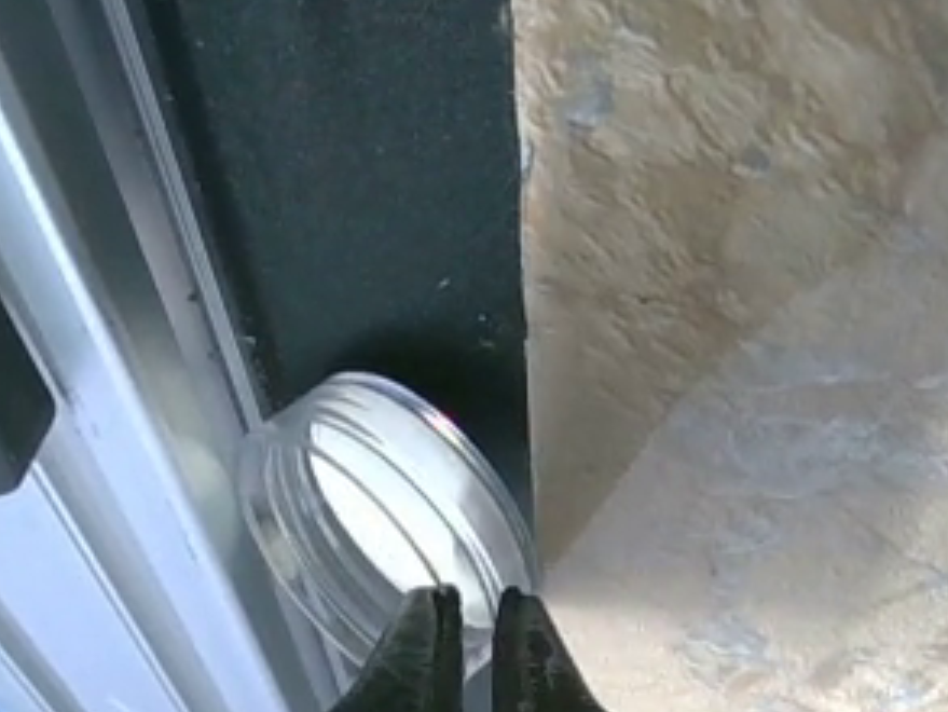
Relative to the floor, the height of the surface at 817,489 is 0.000 m.
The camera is 0.072 m above the floor.
